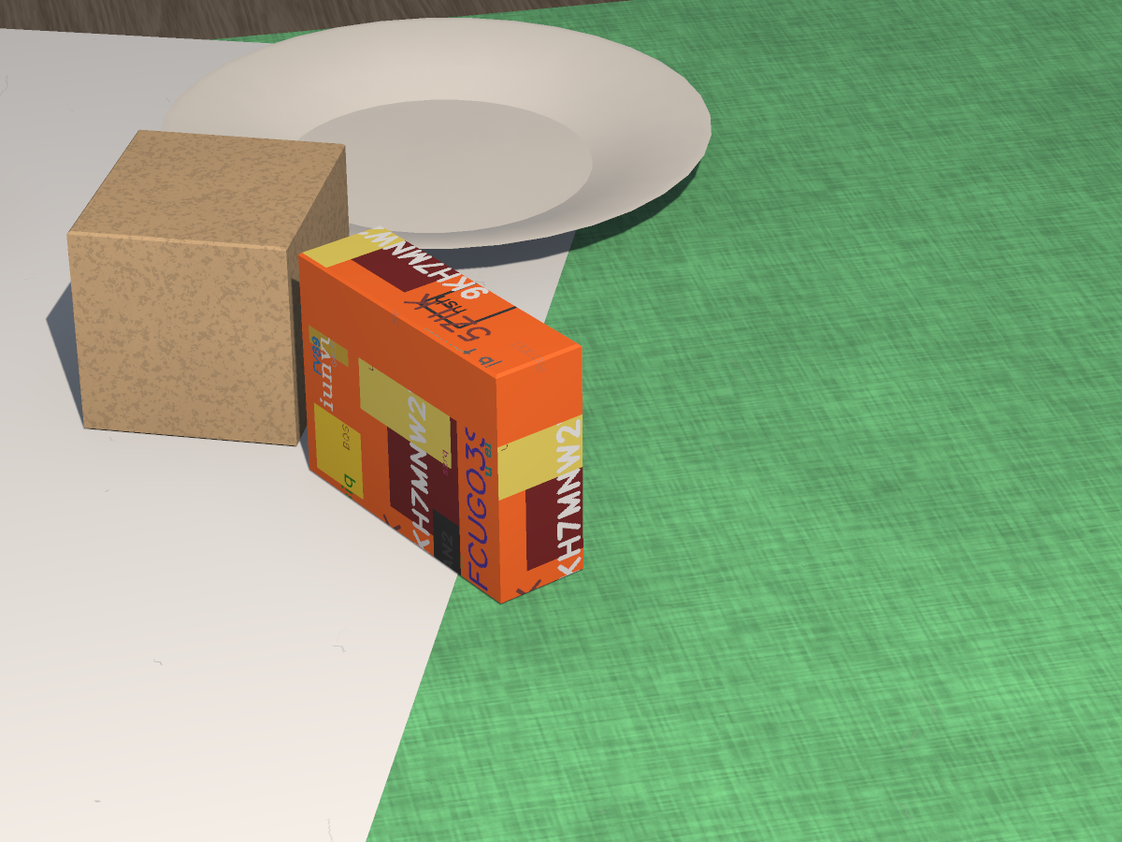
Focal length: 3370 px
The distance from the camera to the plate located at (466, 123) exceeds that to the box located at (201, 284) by 0.209 m.
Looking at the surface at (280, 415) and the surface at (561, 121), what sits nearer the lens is the surface at (280, 415).
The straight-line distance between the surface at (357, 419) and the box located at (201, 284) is 0.064 m.
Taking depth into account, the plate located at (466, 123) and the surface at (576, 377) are 0.296 m apart.
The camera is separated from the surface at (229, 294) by 0.968 m.
